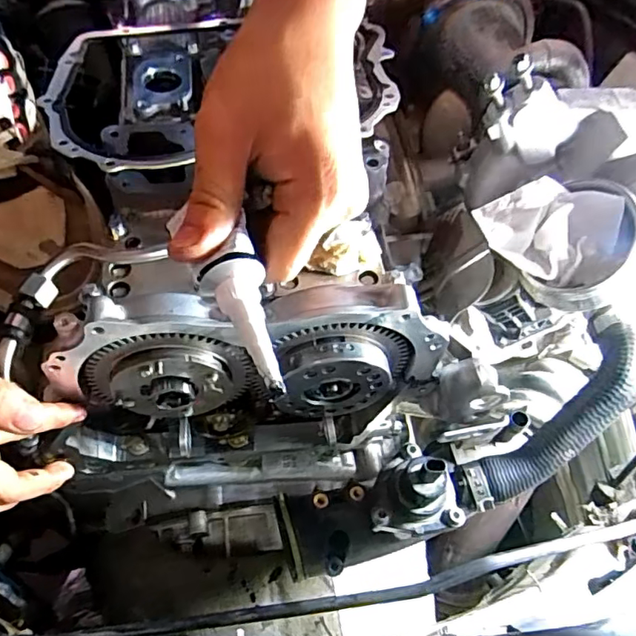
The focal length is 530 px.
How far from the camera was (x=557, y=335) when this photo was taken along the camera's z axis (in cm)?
47.4

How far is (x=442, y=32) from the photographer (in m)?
0.53

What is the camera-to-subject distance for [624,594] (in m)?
0.39

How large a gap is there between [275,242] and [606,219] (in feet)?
0.69

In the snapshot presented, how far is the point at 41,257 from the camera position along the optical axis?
0.36 metres

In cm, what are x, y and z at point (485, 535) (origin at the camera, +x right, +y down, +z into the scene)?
(19.9, 26.5, 61.8)

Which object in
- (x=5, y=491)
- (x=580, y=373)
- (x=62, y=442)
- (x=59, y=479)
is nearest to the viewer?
(x=5, y=491)

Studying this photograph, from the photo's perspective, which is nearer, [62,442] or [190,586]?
[62,442]

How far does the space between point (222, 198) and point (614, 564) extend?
1.506 ft

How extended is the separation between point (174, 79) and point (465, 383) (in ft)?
1.03

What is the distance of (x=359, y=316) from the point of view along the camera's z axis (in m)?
0.30

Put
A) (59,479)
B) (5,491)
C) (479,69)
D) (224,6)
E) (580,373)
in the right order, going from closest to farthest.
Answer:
(5,491) → (59,479) → (580,373) → (479,69) → (224,6)

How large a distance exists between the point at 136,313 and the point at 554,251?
0.788 feet

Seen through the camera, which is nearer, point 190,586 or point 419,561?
point 190,586

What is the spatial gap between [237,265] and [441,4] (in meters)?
0.43

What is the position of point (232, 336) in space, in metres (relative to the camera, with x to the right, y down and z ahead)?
(-0.047, 0.012, 0.284)

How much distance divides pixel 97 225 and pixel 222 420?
0.562 ft

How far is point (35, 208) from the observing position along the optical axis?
0.37m

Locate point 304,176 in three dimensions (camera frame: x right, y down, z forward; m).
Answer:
(-0.007, -0.054, 0.226)

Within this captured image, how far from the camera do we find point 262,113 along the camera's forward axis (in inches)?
8.97

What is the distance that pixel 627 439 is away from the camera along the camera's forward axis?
56.2 centimetres

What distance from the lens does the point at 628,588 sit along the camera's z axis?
0.39 meters

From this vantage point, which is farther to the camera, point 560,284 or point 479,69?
point 479,69
